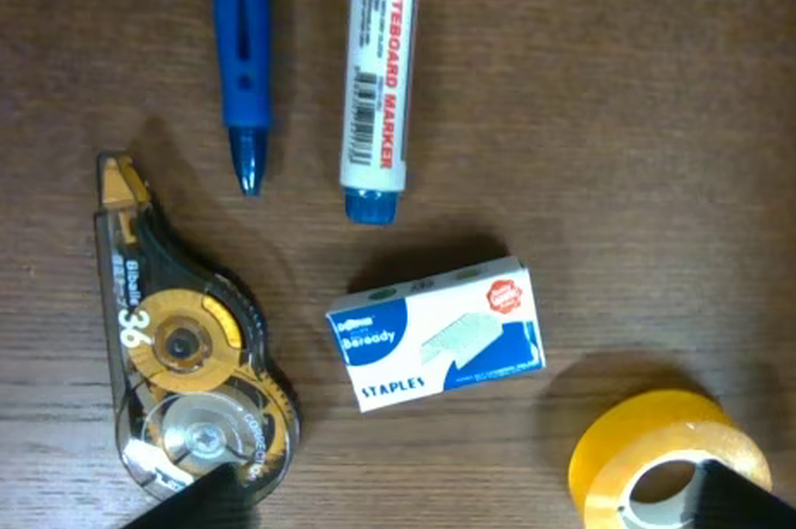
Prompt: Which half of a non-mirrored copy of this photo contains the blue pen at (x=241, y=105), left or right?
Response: Left

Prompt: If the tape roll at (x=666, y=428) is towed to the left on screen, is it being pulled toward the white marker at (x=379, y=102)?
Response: Yes

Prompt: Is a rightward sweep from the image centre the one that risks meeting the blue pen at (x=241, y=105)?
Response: No

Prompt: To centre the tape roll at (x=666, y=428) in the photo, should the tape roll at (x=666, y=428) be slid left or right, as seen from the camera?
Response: Left

